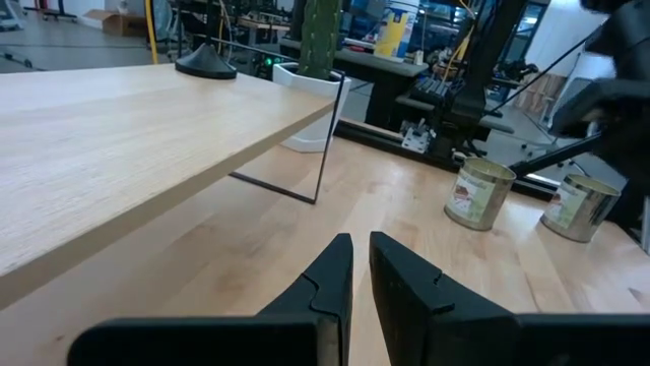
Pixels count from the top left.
**Question:** Estimate how far from the lens the printed label near [472, 189] is.
**Answer:** 47.5 cm

**Question:** By how much, and which way, is the printed label near [472, 189] off to the side of the gripper?
**Answer:** Right by 19.9 cm

